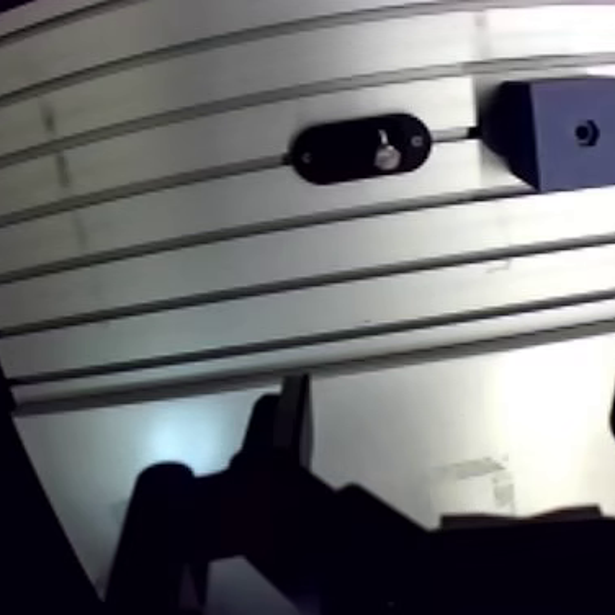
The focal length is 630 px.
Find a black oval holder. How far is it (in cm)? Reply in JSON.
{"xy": [326, 152], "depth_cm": 45.0}
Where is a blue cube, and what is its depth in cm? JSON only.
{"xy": [550, 154], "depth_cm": 39.9}
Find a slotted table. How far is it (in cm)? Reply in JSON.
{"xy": [318, 278], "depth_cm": 50.8}
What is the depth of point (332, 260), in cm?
49.7
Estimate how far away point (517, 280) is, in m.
0.51
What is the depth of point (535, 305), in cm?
51.9
